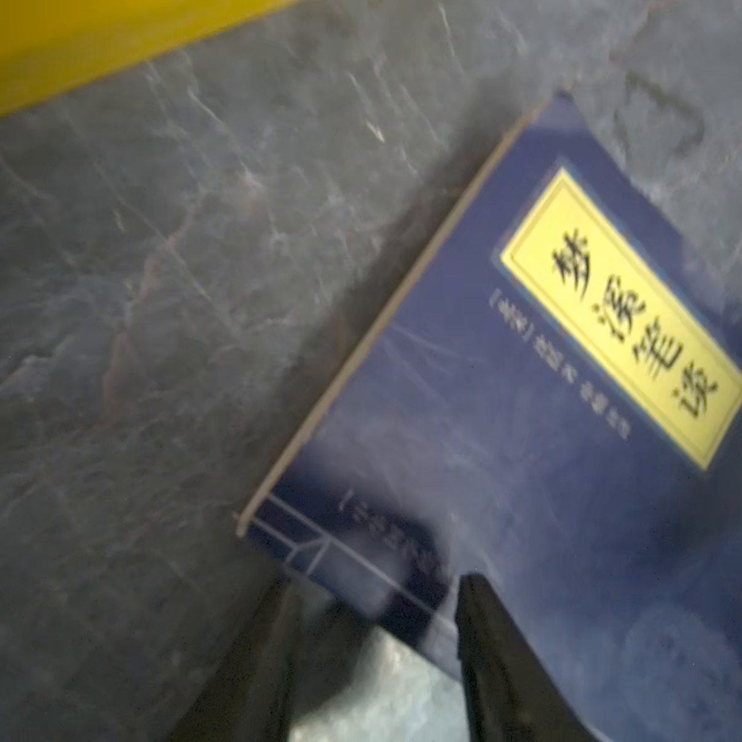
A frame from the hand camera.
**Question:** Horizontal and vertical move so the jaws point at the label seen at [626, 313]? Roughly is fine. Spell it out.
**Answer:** Right seven centimetres, up five centimetres

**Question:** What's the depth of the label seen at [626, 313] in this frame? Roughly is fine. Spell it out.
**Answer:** Twelve centimetres

